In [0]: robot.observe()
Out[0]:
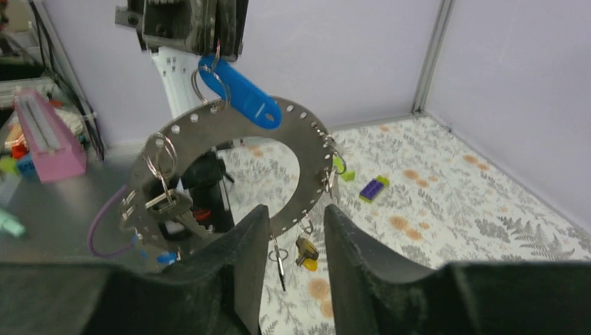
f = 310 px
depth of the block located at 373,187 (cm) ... 72.4
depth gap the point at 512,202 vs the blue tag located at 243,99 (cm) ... 56.6
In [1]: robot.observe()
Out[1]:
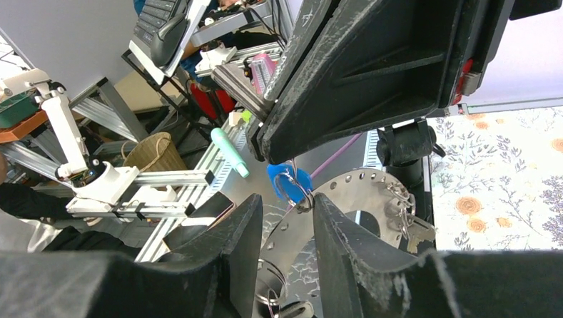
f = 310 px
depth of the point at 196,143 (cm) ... 264.0
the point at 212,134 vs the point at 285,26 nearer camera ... point at 285,26
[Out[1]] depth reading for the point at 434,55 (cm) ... 11.7
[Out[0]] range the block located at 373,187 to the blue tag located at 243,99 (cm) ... 61.3
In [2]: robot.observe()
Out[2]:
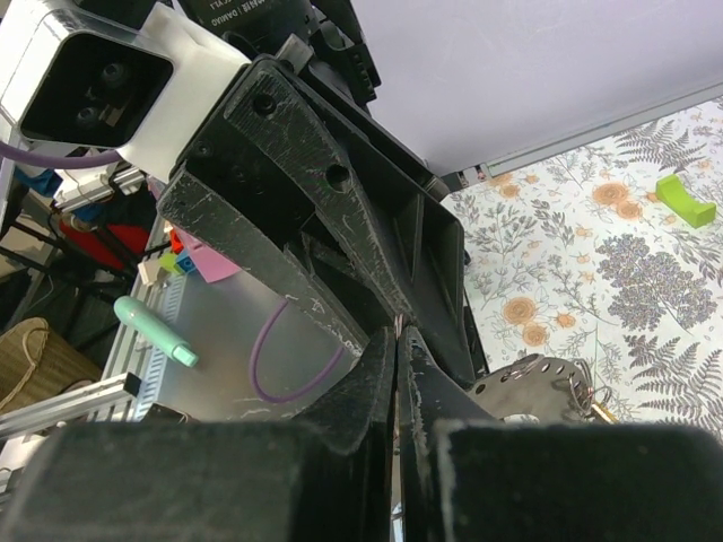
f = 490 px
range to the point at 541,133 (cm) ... 82.6
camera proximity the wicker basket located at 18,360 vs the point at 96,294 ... wicker basket located at 18,360
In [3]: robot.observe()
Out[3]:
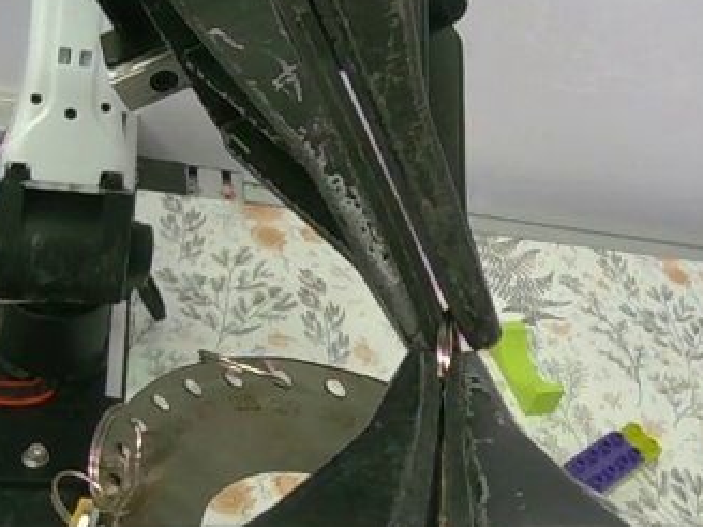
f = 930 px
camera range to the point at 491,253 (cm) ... 83.9
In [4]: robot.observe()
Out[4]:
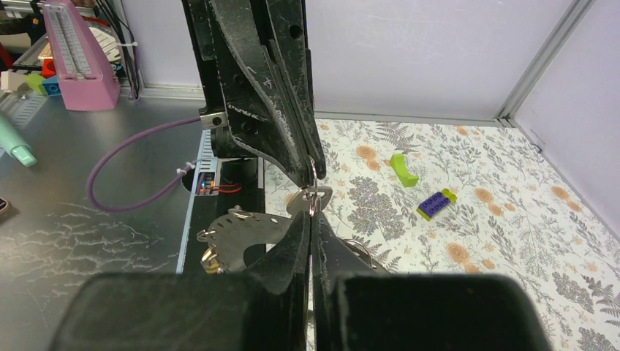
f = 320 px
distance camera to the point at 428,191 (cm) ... 65.5
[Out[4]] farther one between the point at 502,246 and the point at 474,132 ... point at 474,132
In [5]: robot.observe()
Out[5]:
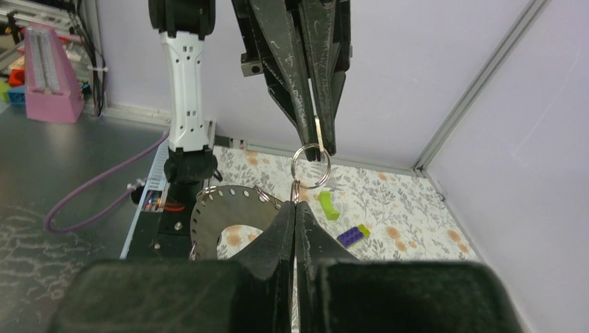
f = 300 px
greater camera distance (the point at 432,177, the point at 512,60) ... point at 432,177
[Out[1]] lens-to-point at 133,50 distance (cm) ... 80.1
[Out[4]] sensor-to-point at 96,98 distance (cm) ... 66.6
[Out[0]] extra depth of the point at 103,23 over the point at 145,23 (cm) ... 50.2
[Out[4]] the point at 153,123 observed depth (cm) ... 67.8
